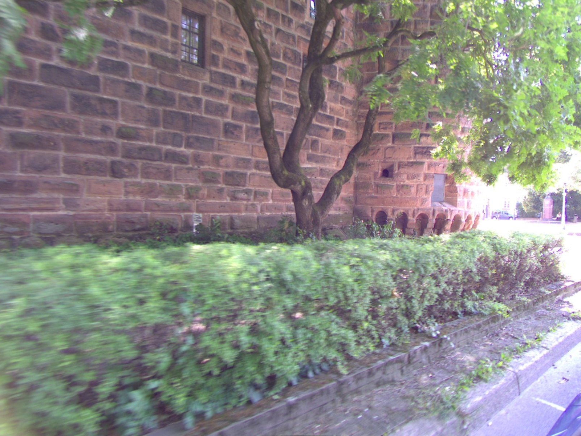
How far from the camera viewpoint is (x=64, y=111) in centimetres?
725

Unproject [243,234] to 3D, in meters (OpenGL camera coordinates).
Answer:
(-1.25, -0.42, -9.78)

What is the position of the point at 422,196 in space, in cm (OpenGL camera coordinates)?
(456, 70, -1228)

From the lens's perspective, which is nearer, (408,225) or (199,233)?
(199,233)

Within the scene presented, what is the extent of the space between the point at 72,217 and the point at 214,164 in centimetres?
335

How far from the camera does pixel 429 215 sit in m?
12.4

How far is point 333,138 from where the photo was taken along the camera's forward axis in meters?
11.9

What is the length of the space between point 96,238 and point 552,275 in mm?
8753

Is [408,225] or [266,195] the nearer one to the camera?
[266,195]

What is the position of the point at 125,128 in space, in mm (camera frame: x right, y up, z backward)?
(-3546, 1861, -7897)

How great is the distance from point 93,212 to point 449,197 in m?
11.1

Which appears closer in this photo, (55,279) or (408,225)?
(55,279)

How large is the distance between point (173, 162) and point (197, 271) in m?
3.19

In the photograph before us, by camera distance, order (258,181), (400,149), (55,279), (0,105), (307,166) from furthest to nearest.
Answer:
(400,149), (307,166), (258,181), (0,105), (55,279)

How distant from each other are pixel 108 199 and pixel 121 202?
27cm

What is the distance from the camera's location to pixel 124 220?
799 centimetres

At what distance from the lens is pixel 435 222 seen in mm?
12856

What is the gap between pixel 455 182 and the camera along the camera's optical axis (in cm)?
1261

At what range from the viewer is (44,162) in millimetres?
7064

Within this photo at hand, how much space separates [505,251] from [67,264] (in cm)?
655

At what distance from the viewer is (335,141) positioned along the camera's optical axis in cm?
1200

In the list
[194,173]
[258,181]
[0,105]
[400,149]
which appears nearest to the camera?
[0,105]

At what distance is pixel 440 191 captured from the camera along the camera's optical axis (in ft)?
42.0
